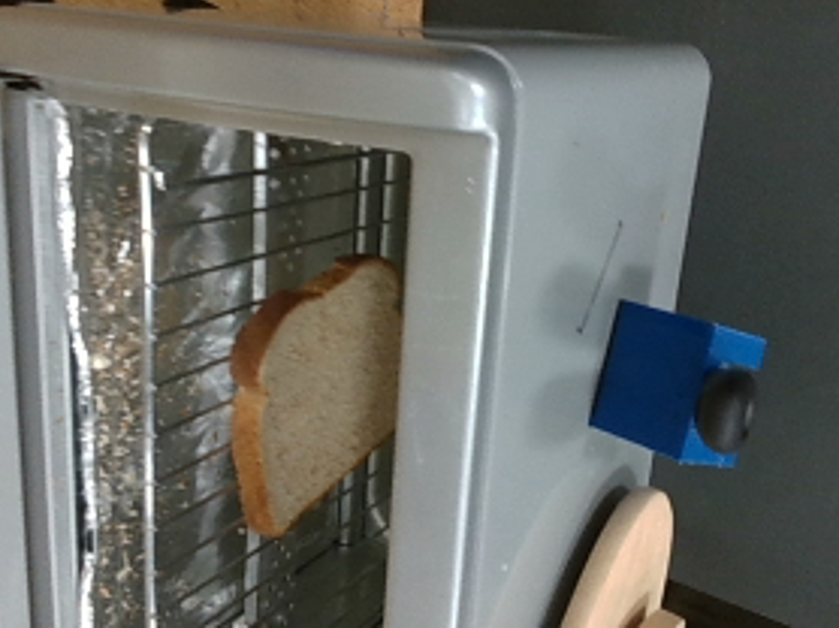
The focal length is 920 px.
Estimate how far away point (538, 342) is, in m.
0.295
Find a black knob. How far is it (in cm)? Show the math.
Position in the image: (728, 403)
Opposite edges: (727, 369), (727, 451)
Size in pixels = 451 - 369 = 82 px
Physical size ≈ 2.3 cm
Distance from the camera = focal length · physical size / size in pixels = 920 · 2.3 / 82 = 25.8 cm
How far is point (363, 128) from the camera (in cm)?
25.5
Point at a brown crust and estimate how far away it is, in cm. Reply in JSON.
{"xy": [255, 339], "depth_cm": 34.0}
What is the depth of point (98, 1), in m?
0.411
